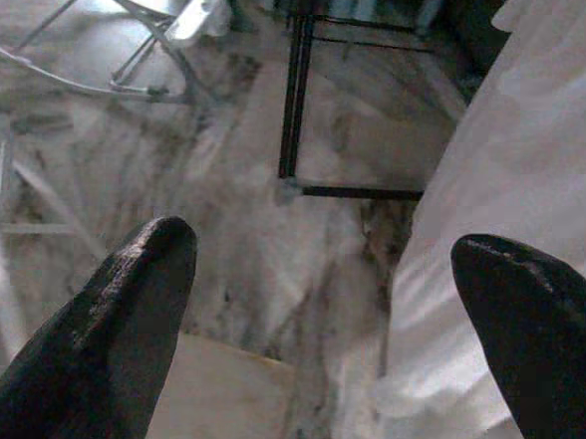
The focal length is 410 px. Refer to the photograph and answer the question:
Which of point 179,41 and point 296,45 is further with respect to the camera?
point 179,41

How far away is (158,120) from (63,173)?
0.240m

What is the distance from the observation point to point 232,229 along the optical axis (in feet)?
2.729

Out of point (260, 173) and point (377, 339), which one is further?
point (260, 173)

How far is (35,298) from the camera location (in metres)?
0.690

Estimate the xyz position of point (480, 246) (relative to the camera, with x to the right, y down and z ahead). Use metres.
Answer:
(0.042, 0.006, 0.090)

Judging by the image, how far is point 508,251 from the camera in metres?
0.082

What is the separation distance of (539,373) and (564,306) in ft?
0.043

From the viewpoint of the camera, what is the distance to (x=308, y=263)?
0.817 meters

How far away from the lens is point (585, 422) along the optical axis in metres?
0.060

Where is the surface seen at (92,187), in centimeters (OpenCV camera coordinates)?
(-40.8, -6.5, 83.1)

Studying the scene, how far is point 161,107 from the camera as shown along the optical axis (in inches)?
38.61

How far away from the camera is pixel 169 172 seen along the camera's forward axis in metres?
0.883

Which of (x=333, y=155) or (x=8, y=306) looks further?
(x=333, y=155)

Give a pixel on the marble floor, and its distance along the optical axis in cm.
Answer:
[228, 283], 76.9 cm

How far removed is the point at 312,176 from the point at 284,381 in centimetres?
45.5

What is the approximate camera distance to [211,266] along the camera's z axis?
781 millimetres

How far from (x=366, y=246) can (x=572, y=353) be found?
0.807 meters
